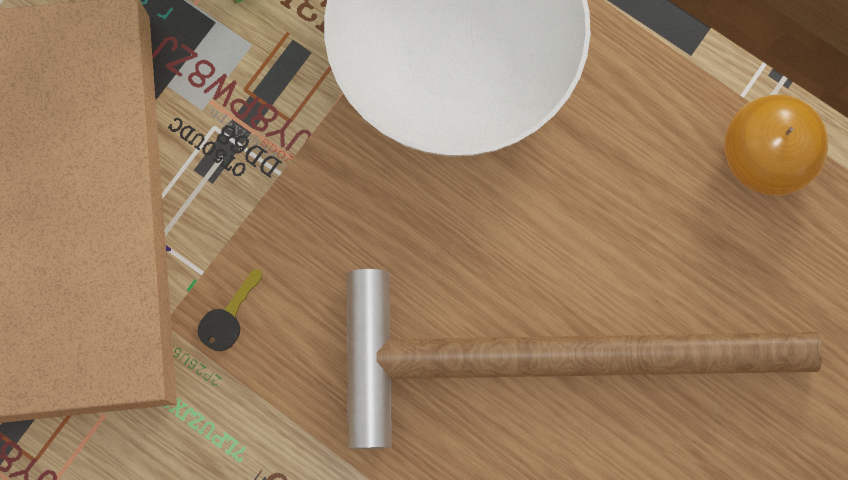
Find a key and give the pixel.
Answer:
(226, 319)

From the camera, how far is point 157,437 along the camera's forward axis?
2.981 feet

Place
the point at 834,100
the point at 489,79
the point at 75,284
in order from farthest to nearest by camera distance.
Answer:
the point at 834,100, the point at 489,79, the point at 75,284

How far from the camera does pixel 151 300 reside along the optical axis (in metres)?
0.881

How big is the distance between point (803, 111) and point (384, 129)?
10.17 inches

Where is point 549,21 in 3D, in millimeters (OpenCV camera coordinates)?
(81, -142, 938)

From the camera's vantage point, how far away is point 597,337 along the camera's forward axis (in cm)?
89.9

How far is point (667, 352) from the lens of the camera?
2.925ft

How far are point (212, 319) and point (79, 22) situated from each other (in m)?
0.206

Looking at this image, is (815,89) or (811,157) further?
(815,89)

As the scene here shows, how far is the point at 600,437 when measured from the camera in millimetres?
907

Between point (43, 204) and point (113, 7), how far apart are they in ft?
0.437

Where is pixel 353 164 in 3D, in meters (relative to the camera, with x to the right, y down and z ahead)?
(-0.046, -0.049, 0.940)

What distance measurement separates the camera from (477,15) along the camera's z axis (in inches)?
37.58

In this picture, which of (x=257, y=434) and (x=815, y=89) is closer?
(x=257, y=434)

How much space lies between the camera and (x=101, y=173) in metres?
0.895

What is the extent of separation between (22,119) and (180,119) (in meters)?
0.101

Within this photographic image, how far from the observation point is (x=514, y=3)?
951 mm
